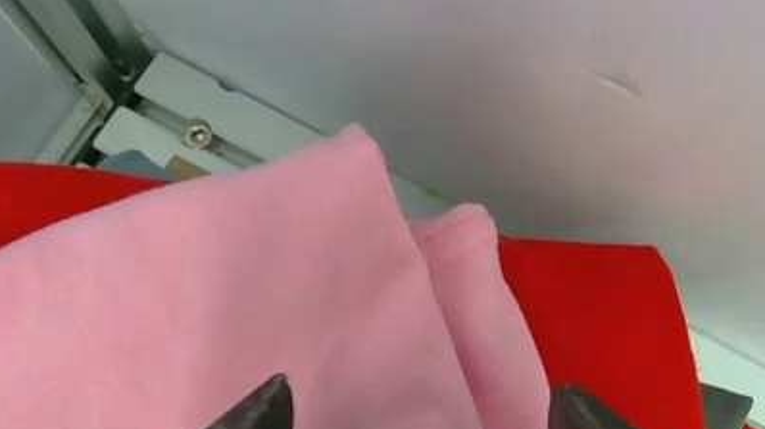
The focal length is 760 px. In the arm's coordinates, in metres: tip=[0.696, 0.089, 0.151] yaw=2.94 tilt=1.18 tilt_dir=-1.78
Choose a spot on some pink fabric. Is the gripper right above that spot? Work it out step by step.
Pink fabric: pixel (0, 385)
Going straight down, the gripper lands at: (426, 410)
Offset right in the image ≈ -0.093 m
Offset up in the image ≈ 0.005 m
Image right, in the arm's axes = (cos(yaw), sin(yaw)) = (cos(2.94), sin(2.94)) = (-0.980, 0.200)
Image up, in the arm's axes = (-sin(yaw), cos(yaw)) = (-0.200, -0.980)
Move = offset right × image right + offset up × image up = -0.093 × (-0.980, 0.200) + 0.005 × (-0.200, -0.980) = (0.090, -0.024) m
New position = tip + move = (0.696, 0.089) + (0.090, -0.024) = (0.786, 0.065) m
Length of the move = √(0.090² + (-0.024)²) = 0.093 m
Lined up (within 0.02 m)? 0.093 ≥ 0.02, so no
